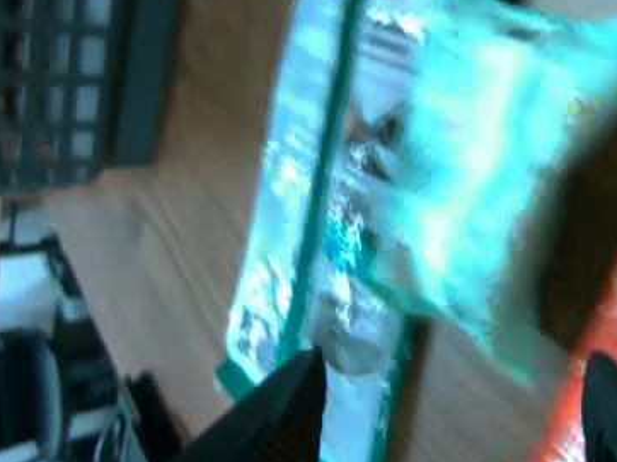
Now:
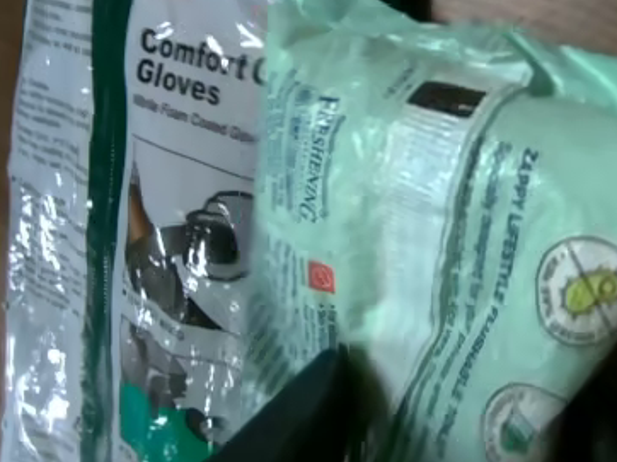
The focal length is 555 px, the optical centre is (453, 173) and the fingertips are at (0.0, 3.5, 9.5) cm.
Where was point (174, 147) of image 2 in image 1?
[380, 77]
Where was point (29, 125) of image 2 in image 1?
[292, 72]
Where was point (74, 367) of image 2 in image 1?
[299, 214]
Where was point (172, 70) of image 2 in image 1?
[383, 38]
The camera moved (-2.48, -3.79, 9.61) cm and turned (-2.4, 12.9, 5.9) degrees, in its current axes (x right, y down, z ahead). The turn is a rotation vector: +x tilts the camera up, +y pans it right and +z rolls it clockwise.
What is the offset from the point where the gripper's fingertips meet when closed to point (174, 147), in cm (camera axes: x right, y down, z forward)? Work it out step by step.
Match in image 1: (380, 77)
Lens distortion: small
With the camera's turn undone = (380, 77) rotated by (2.4, -12.9, -5.9) degrees = (234, 62)
Parallax in y = 62 − 147 = -85 px
Pixels from centre = 62 − 173 = -111 px
Depth = (focal length × move down − pixels from centre × move ahead) / parallax = (555 × (-3.79) − (-111) × 9.61) / (-85) = (-2103.45 − (-1066.71)) / (-85) = -1036.74 / (-85) = 12.2 cm
Right of the camera = (x − centre x) × depth / focal length = (174 − 453) × 12.2 / 555 = -6.1 cm
Down from the camera = (y − centre y) × depth / focal length = (147 − 173) × 12.2 / 555 = -0.6 cm
Offset = (right, down, depth) − fingertips = (-6.1, -0.6, 12.2) − (0.0, 3.5, 9.5) = (-6.1, -4.1, 2.7) cm
If I closed now, would that point be between the fingertips? no
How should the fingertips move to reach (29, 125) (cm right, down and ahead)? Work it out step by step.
Match in image 1: (292, 72)
Lens distortion: small
With the camera's turn undone = (292, 72) rotated by (2.4, -12.9, -5.9) degrees = (130, 62)
Parallax in x = 130 − 29 = 101 px
Pixels from centre = 130 − 453 = -323 px
Depth = (focal length × move right − pixels from centre × move ahead) / parallax = (555 × (-2.48) − (-323) × 9.61) / 101 = (-1376.4 − (-3104.03)) / 101 = 1727.63 / 101 = 17.1 cm
Right of the camera = (x − centre x) × depth / focal length = (29 − 453) × 17.1 / 555 = -13.1 cm
Down from the camera = (y − centre y) × depth / focal length = (125 − 173) × 17.1 / 555 = -1.5 cm
Offset = (right, down, depth) − fingertips = (-13.1, -1.5, 17.1) − (0.0, 3.5, 9.5) = (-13.1, -5.0, 7.6) cm
If I closed now, would that point be between the fingertips? no
